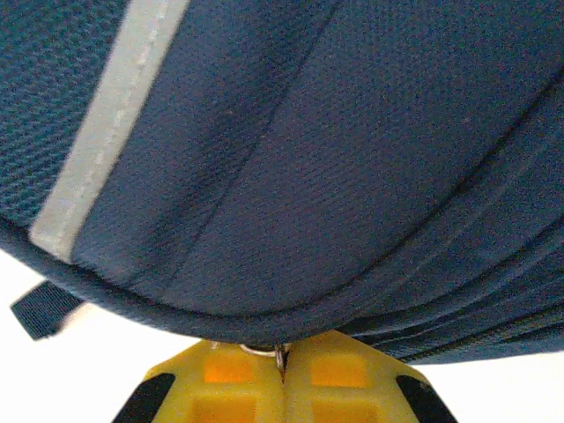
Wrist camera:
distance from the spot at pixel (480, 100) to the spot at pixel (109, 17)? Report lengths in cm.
5.5 centimeters
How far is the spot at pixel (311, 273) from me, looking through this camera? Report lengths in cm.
6.2 centimeters
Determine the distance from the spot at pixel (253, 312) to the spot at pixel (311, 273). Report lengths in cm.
1.3 centimeters
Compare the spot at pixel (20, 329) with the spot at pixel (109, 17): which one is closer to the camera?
the spot at pixel (109, 17)
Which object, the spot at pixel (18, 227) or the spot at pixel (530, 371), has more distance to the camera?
the spot at pixel (530, 371)
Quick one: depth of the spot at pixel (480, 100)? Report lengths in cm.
5.1 centimeters
